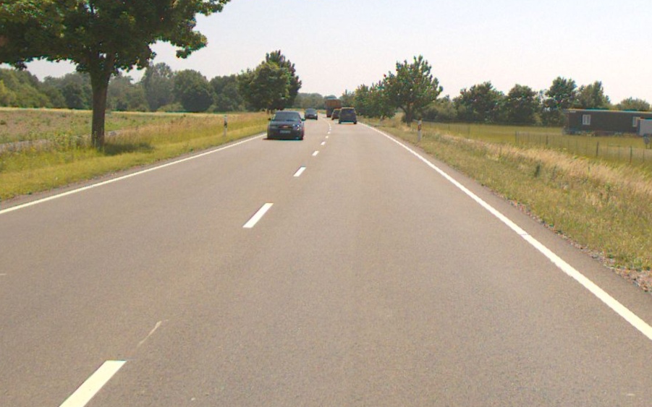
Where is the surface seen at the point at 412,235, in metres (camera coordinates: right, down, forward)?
(1.06, 0.37, 14.37)

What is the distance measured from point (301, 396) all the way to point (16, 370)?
178 cm

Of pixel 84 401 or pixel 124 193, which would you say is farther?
pixel 124 193

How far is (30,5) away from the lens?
78.3ft

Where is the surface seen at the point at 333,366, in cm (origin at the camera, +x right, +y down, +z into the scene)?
(5, 93, 714)

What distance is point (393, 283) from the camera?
10.3 metres

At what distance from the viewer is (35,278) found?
34.2 feet

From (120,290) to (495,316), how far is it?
318 cm

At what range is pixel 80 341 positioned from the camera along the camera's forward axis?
785 centimetres

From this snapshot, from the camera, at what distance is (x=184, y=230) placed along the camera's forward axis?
48.5ft

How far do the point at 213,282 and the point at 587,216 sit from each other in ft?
27.3

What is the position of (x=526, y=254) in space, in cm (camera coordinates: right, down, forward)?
(215, 53, 1248)

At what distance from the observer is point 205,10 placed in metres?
41.5

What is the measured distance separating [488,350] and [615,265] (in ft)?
15.7

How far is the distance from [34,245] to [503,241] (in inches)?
209

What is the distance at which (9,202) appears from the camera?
18115mm

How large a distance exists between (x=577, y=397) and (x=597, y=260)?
19.7ft

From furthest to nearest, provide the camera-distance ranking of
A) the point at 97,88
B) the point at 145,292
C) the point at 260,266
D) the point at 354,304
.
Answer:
the point at 97,88 > the point at 260,266 > the point at 145,292 > the point at 354,304

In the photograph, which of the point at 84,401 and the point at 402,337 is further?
the point at 402,337

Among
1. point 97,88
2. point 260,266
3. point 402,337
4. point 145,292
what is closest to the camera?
point 402,337

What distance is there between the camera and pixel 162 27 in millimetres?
38165

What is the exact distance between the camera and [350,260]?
39.2ft

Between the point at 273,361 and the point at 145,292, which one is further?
the point at 145,292
